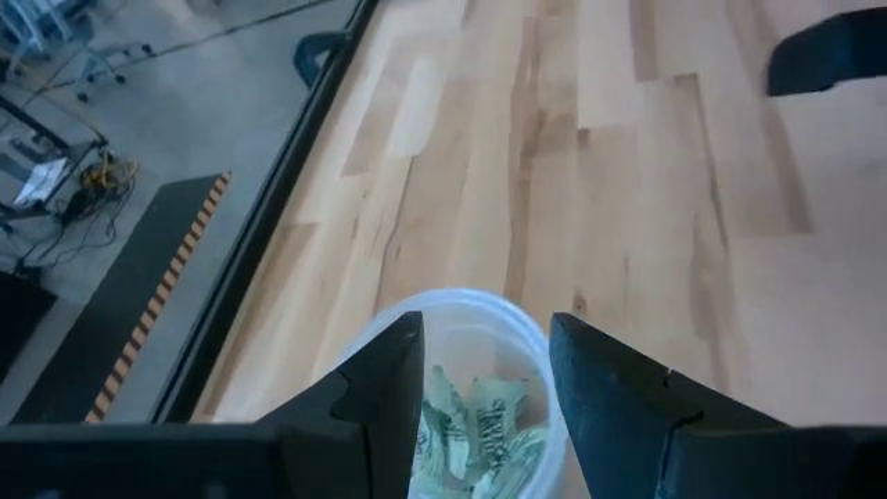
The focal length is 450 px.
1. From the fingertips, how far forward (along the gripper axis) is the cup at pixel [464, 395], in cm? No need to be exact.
Roughly 12 centimeters ahead of the tips.
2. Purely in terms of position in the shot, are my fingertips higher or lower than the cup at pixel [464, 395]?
In the shot, the fingertips appear higher than the cup at pixel [464, 395].
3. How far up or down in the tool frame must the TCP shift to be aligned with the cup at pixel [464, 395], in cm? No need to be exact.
It's 11 centimeters down in the gripper's frame.
